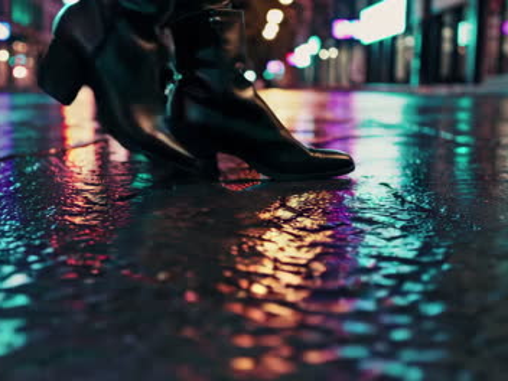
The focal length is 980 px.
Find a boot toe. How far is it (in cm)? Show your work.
Location: (332, 162)
Edges: (312, 155), (354, 168)
Apparent size = sqrt((354 - 312)^2 + (168 - 155)^2) = 44 px
True size: about 6.2 cm
Distance = focal length * true size / apparent size = 980 * 6.2 / 44 = 138.1 cm
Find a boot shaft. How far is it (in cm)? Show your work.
Location: (211, 49)
Edges: (195, 13), (230, 90)
Apparent size = sqrt((230 - 195)^2 + (90 - 13)^2) = 85 px
True size: about 11.8 cm
Distance = focal length * true size / apparent size = 980 * 11.8 / 85 = 136.0 cm
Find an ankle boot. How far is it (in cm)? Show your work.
Location: (234, 104)
Edges: (171, 25), (298, 179)
Apparent size = sqrt((298 - 171)^2 + (179 - 25)^2) = 200 px
True size: about 28.2 cm
Distance = focal length * true size / apparent size = 980 * 28.2 / 200 = 138.2 cm
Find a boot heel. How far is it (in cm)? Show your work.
Location: (62, 71)
Edges: (61, 103), (64, 42)
Apparent size = sqrt((64 - 61)^2 + (103 - 42)^2) = 61 px
True size: about 8.6 cm
Distance = focal length * true size / apparent size = 980 * 8.6 / 61 = 138.2 cm
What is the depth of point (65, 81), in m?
1.393
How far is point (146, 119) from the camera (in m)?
1.323
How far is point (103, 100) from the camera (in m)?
1.361
